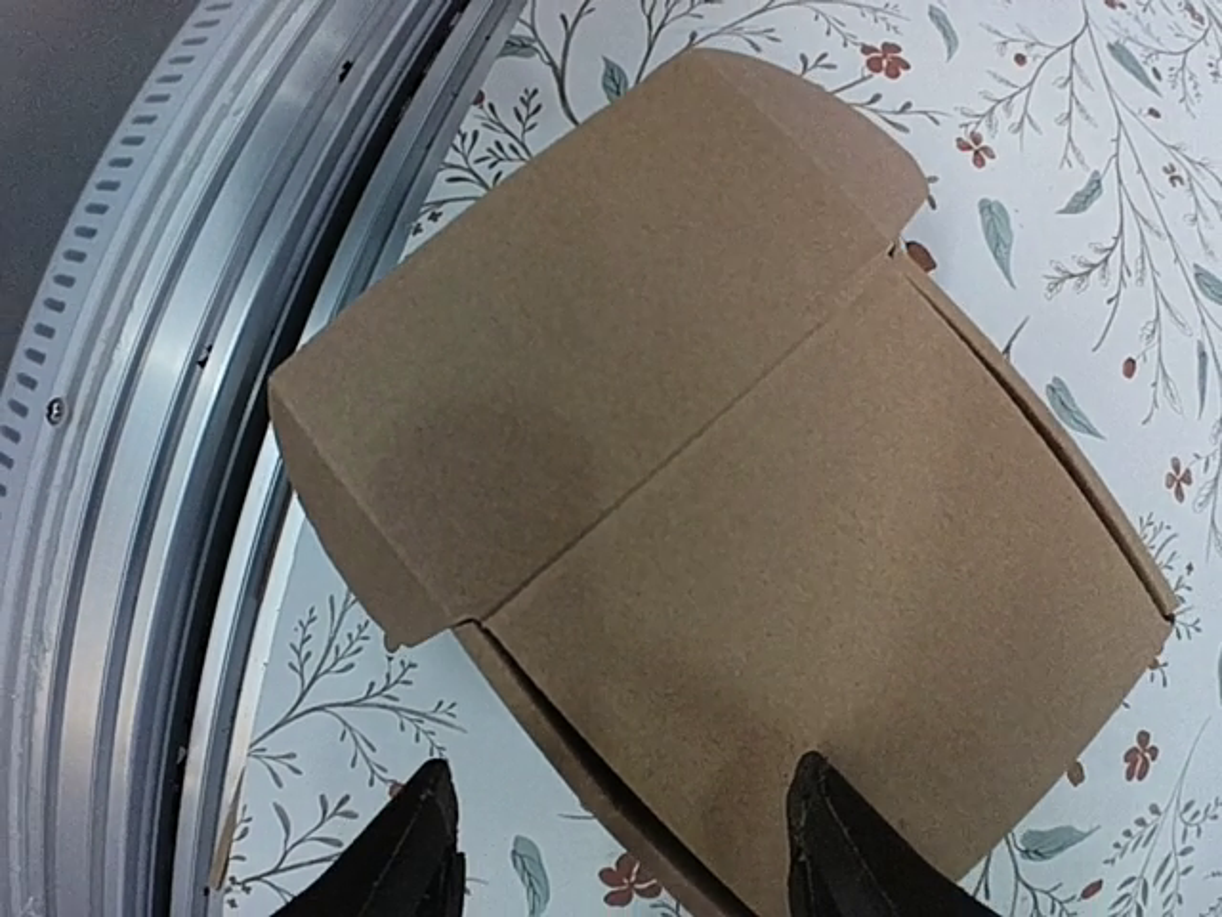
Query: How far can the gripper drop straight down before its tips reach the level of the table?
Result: The tool tip's height over the table is 2.8 inches.
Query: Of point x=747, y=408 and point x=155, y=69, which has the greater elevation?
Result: The one that's higher is point x=747, y=408.
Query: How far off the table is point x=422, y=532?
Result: Relative to the table, the height of point x=422, y=532 is 2.5 inches.
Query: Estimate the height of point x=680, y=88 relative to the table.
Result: Relative to the table, the height of point x=680, y=88 is 2.6 inches.
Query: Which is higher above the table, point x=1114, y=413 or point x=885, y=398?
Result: The one that's higher is point x=885, y=398.
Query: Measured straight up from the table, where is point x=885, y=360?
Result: Measured up from the table, point x=885, y=360 is at 2.5 inches.
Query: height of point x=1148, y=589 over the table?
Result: Relative to the table, the height of point x=1148, y=589 is 2.4 inches.
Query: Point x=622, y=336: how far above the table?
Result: Relative to the table, the height of point x=622, y=336 is 2.5 inches.
